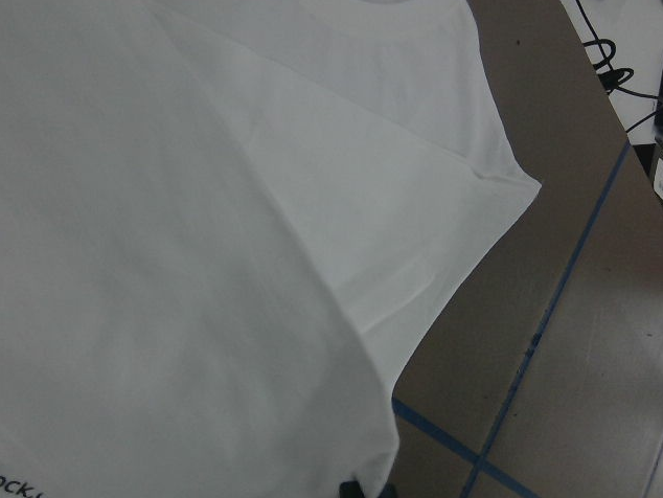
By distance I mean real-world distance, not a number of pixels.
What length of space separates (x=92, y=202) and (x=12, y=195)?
3.3cm

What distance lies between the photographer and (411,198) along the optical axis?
36.6 cm

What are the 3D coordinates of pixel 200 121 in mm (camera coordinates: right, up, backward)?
(-72, 70, -267)

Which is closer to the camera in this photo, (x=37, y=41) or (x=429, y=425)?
(x=37, y=41)

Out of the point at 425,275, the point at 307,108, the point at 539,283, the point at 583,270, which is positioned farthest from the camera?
the point at 583,270

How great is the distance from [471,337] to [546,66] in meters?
0.262

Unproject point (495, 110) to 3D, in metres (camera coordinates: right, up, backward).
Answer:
(0.140, 0.118, -0.416)

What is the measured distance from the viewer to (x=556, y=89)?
466 millimetres

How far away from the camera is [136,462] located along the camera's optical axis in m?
0.256

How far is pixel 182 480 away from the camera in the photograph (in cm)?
26.5

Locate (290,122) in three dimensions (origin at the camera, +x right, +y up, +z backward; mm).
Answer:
(-25, 78, -300)

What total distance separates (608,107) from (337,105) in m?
0.366

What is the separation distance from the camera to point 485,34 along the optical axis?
40.0 cm

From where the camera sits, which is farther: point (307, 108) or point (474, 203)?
point (474, 203)

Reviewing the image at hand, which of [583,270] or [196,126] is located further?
[583,270]

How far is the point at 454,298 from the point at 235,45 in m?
0.257

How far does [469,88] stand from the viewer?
1.292 feet

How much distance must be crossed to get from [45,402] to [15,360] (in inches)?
0.99

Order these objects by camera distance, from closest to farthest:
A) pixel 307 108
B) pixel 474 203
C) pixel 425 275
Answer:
pixel 307 108 < pixel 425 275 < pixel 474 203

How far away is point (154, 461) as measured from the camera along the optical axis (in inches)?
10.22

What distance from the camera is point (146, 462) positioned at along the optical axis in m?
0.258

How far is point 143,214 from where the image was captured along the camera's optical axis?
9.95 inches

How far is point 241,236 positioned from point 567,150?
1.196 ft
